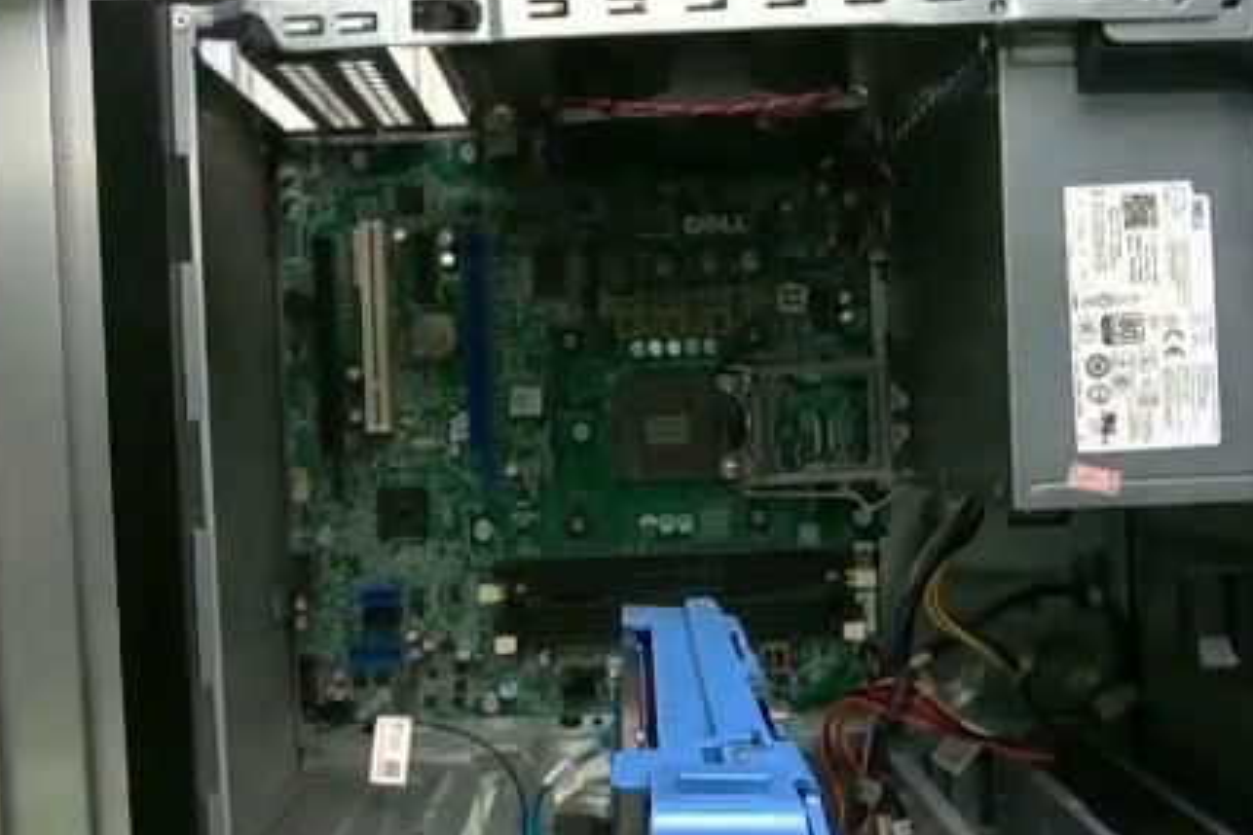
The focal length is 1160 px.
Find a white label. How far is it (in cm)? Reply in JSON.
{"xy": [1140, 237], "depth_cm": 33.4}
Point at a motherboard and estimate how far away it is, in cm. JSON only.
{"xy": [594, 398], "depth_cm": 47.7}
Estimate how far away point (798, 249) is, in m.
0.474
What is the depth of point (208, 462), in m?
0.329
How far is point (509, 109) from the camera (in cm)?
44.9
